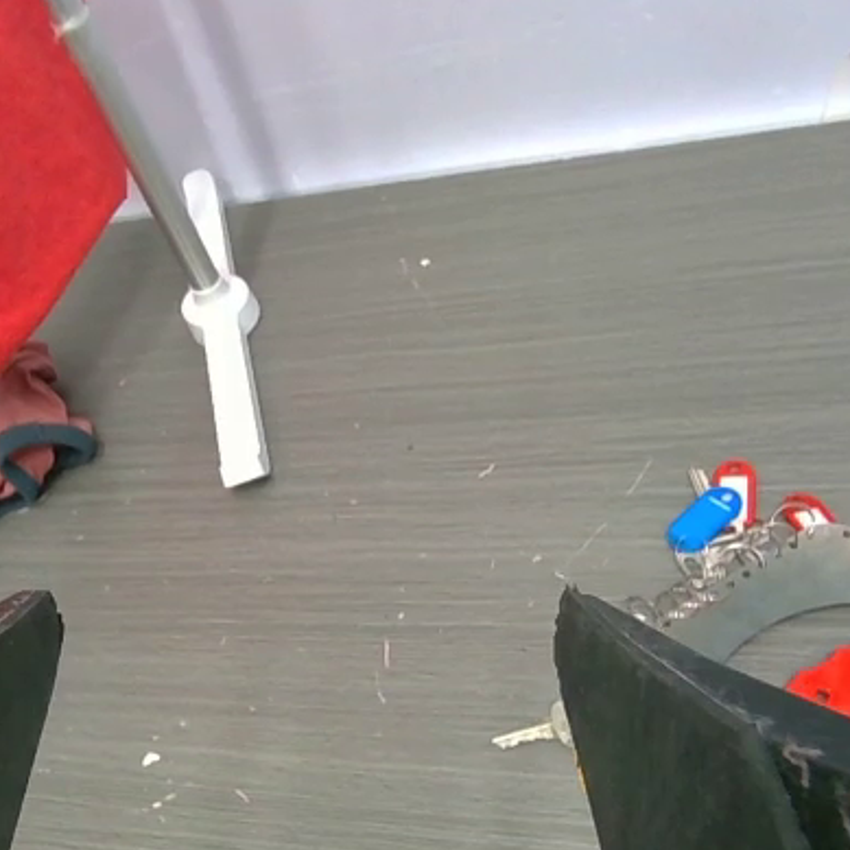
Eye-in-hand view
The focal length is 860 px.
| remaining stroke from the fingertips to the blue tagged key | 23 cm |
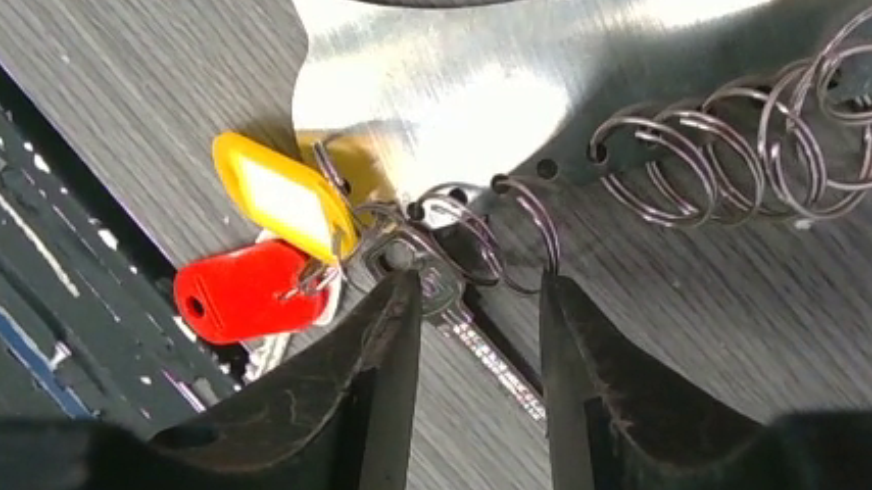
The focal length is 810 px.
| remaining stroke from the fingertips to the red tag at column 235, row 297 | 2 cm |
